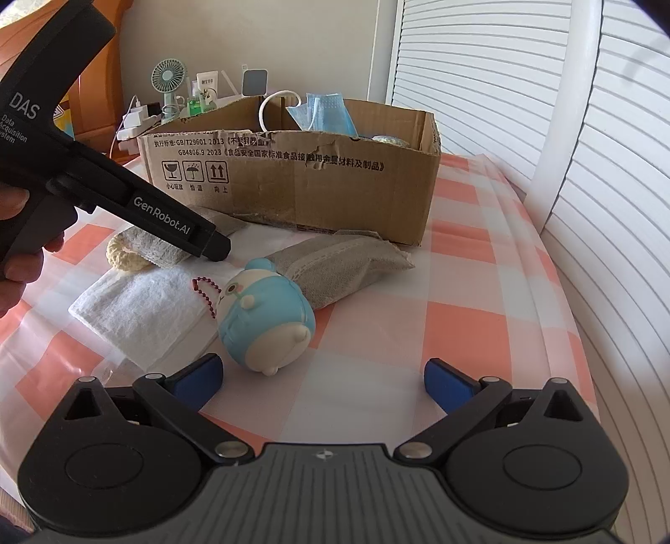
Input: What's the z-distance of the point at (x=297, y=88) from the camera, in inches? Digits only.
Output: 34.5
Input: How far does the camera sit from the point at (x=532, y=387), in inches? Digits only.
Output: 5.5
Input: Say which is more distant from the camera: the point at (x=491, y=212) or the point at (x=159, y=57).
Output: point at (x=159, y=57)
Input: How far is the point at (x=357, y=177) from me, looking through this camera, in inches? Digits only.
Output: 7.9
Input: From the camera's point of view, how much farther is the point at (x=114, y=80) than the point at (x=494, y=412), in inches? Digits only.
Output: 20.6
Input: Estimate the real-world distance between the point at (x=357, y=177) and the point at (x=297, y=88). [inches] Digits only.
Output: 35.3
Input: Between the point at (x=159, y=57) and the point at (x=114, y=80), how far is it, in inches? Digits only.
Output: 7.9
Input: Give an estimate of the distance between the point at (x=491, y=212) and the point at (x=494, y=412). [inches] Digits only.
Output: 11.2
